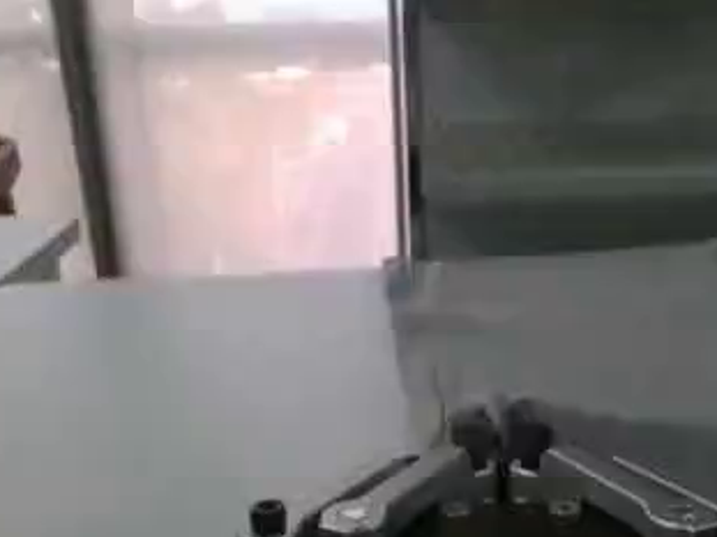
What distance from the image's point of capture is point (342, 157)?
173.6 cm

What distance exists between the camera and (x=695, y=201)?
1.495m

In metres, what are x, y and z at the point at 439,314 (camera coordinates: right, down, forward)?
(0.058, 0.032, 0.533)

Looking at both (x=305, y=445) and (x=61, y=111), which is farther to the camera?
(x=61, y=111)

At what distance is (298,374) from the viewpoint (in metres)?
0.466

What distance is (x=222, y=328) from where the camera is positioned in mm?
538

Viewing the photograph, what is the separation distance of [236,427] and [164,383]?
0.244 feet

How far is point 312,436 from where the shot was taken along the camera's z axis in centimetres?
40.2

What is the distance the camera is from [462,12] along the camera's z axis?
4.668 feet

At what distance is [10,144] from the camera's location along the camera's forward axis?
1.521 meters

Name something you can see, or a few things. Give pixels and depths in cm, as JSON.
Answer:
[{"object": "shirt", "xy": [702, 367], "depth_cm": 43.7}]

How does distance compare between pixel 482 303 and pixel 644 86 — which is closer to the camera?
pixel 482 303

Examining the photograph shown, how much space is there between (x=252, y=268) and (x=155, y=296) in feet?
4.115

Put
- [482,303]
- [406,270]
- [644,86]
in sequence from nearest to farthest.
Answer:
[482,303]
[406,270]
[644,86]

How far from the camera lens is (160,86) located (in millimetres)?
1731

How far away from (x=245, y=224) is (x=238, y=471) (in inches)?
57.63

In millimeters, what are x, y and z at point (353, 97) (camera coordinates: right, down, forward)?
(-6, -378, 1687)

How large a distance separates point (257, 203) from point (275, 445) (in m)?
1.432
